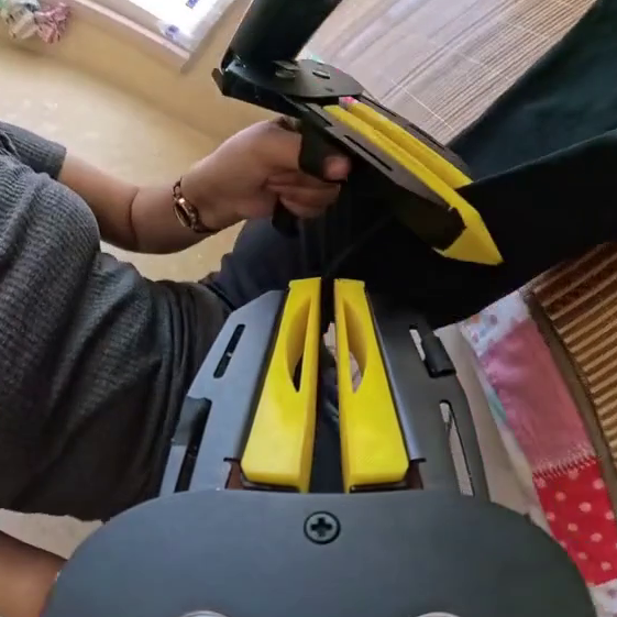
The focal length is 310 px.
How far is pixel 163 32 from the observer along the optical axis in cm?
106.1

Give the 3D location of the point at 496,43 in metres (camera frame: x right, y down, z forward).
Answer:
(0.241, -0.340, 0.259)

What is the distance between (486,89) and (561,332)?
283 mm

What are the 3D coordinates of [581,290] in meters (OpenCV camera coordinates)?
(0.195, -0.010, 0.168)

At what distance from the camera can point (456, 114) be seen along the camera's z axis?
0.287 m

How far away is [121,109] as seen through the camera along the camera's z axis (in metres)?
1.145

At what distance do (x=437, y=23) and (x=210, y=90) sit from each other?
1.420 metres

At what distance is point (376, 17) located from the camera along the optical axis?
506 mm

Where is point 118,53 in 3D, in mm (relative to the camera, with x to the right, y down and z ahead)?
(-980, -1255, 1044)

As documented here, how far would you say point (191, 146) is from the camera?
1.464 meters

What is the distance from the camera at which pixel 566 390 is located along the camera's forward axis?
171 millimetres

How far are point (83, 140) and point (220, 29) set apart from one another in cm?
84.0

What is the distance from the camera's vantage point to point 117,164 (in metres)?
1.016

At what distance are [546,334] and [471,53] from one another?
0.374 metres

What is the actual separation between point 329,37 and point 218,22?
888 mm

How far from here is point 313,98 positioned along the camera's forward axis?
0.135m

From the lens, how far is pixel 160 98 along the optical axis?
1.318 m

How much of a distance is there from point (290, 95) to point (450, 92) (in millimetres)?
298
